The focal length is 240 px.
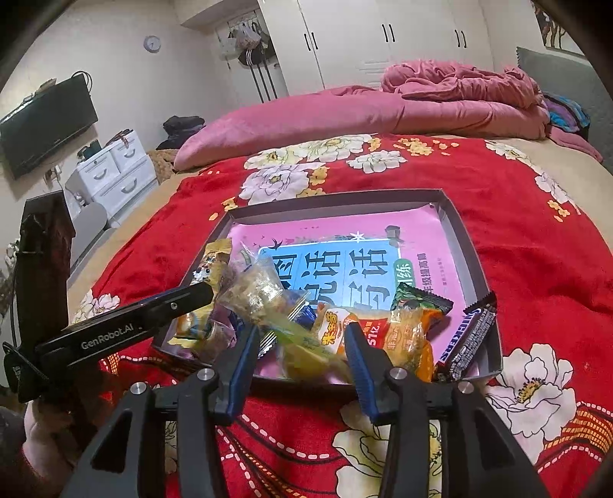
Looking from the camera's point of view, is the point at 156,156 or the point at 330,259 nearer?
the point at 330,259

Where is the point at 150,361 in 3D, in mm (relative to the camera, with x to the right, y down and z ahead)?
(-168, 102, 203)

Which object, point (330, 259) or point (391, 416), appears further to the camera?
point (330, 259)

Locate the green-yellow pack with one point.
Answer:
(303, 349)

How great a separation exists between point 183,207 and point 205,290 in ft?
1.223

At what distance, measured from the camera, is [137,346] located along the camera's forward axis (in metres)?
0.216

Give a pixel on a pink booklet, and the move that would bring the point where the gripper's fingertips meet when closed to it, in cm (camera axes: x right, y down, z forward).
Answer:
(422,234), offset (13.1, -7.5, 10.9)

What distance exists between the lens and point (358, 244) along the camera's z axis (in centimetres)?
25.6

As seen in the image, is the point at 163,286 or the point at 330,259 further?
the point at 163,286

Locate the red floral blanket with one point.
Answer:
(536, 245)

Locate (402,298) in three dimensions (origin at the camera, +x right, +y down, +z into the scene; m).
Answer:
(0.078, 0.024, 0.173)

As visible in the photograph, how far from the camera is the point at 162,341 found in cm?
20.3

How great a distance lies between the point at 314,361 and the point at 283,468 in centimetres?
9.0

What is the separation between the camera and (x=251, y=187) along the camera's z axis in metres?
0.424

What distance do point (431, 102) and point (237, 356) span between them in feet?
2.356

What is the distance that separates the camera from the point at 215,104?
2.275 m

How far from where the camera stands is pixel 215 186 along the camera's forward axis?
487mm

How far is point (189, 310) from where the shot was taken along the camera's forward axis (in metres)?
0.156

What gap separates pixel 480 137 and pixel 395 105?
28.7 cm

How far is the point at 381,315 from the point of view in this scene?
14.6 centimetres
